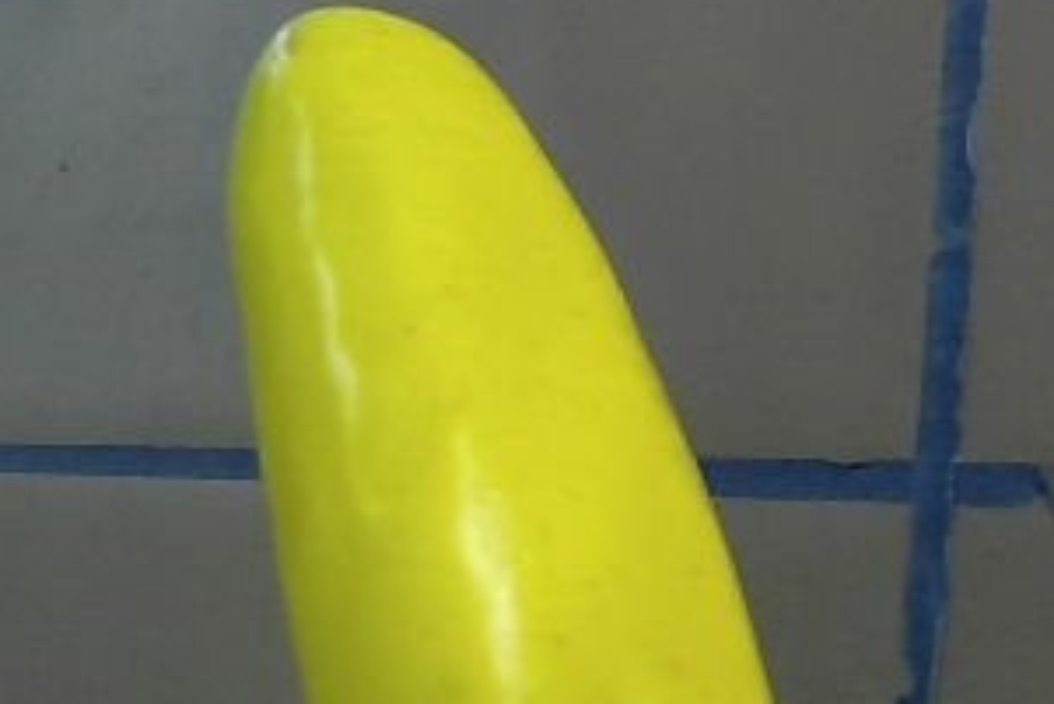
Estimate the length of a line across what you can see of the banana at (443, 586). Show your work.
Real size ≈ 3.7 cm
Endpoints: (287, 610), (724, 545)
Size in the image = sqrt((724 - 287)^2 + (610 - 545)^2) = 442 px
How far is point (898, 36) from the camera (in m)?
0.42
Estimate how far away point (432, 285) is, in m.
0.14
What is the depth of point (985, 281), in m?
0.38
